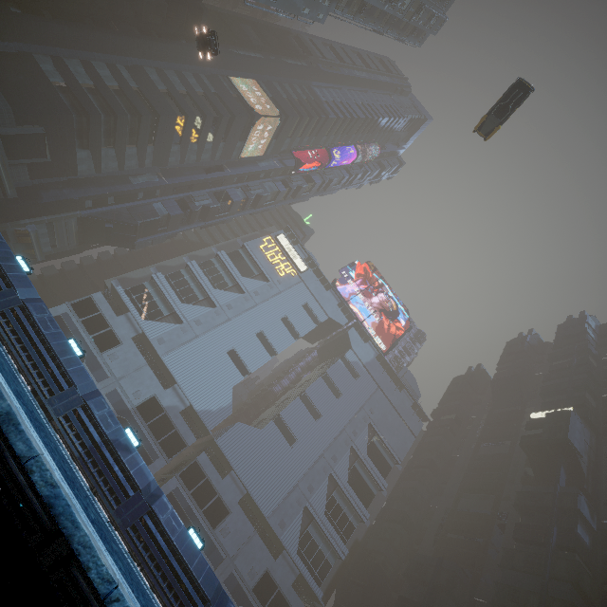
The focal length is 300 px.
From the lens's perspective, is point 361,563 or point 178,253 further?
point 178,253

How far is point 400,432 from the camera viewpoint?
2250 inches

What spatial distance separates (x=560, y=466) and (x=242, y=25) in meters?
84.1

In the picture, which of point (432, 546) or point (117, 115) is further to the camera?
point (432, 546)

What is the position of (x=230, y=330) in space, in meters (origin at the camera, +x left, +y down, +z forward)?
(11.68, 4.35, 48.88)

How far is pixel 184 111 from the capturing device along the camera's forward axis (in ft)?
134

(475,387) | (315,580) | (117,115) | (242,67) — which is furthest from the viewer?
(475,387)

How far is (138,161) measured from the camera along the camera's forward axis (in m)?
42.3

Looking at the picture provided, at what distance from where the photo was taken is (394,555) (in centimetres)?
4603

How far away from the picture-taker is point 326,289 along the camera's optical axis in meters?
65.9

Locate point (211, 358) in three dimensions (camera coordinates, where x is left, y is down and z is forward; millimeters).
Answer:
(13683, 8153, 45375)

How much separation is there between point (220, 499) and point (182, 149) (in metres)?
48.8

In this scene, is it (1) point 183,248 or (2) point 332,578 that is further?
(1) point 183,248

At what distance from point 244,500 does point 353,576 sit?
817 inches

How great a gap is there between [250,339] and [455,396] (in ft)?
173

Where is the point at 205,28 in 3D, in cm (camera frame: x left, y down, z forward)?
(803, -2245, 2481)

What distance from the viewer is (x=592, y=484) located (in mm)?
37969

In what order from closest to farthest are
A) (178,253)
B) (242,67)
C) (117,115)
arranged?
1. (117,115)
2. (242,67)
3. (178,253)

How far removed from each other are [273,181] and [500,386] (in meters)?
65.3

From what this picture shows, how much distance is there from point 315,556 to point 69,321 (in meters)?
44.7

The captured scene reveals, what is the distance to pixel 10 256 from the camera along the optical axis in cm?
1645

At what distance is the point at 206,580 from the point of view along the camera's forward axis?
14547 millimetres

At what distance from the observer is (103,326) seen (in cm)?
4006
